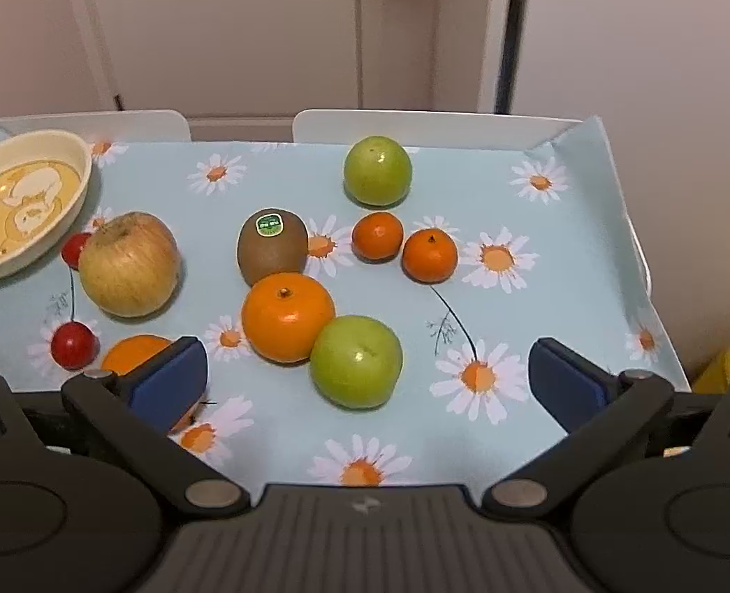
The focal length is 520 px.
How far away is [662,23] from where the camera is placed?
15.75 inches

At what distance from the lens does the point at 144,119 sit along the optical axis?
45.4cm

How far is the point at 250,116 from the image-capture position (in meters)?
1.441

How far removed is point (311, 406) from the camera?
30.8 cm

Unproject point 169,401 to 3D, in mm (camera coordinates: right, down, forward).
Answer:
(-44, 25, 111)

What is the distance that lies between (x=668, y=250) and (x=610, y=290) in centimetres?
40.1

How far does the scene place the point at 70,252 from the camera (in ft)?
1.190

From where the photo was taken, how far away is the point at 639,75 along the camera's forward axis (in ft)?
1.476

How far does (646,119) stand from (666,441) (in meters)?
0.530

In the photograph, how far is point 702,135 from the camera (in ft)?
1.634

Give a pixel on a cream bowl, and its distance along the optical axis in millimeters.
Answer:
(2, 202), 419 millimeters

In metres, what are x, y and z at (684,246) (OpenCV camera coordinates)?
(0.460, -0.058, 0.647)

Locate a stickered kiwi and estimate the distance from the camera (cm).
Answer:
[272, 246], 34.6 cm

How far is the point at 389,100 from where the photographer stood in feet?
4.502

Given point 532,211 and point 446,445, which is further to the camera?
point 532,211

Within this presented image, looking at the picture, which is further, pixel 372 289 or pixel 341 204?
pixel 341 204

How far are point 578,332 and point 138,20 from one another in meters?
1.389

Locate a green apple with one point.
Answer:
(355,361)

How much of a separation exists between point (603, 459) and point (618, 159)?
1.863 ft

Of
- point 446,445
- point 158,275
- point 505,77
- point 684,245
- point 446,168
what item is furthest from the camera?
point 684,245

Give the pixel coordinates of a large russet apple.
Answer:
(129,263)
